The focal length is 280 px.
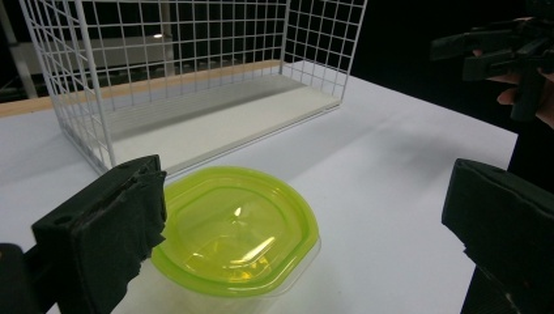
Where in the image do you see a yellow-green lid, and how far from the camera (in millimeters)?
(238, 229), 182 millimeters

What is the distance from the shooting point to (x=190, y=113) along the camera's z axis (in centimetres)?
39.7

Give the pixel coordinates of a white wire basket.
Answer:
(190, 79)

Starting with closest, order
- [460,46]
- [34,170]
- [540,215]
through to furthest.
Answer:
[540,215] → [34,170] → [460,46]

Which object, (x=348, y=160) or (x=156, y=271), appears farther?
(x=348, y=160)

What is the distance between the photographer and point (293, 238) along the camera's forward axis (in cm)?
18.1

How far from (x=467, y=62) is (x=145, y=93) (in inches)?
16.57

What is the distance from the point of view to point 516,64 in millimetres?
280

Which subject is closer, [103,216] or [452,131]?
[103,216]

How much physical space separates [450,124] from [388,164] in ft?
0.753

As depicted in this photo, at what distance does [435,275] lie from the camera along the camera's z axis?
0.239 metres

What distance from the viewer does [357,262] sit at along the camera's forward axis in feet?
0.790

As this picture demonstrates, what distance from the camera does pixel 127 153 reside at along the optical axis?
30.0 centimetres

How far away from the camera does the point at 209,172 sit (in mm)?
213

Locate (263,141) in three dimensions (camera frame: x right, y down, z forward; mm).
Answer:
(-19, -21, 386)

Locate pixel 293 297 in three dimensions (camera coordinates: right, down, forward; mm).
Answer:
(12, 103, 207)

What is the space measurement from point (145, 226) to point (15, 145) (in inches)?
13.52

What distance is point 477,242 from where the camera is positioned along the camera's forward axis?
76mm

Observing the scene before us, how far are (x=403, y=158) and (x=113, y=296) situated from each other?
395 mm
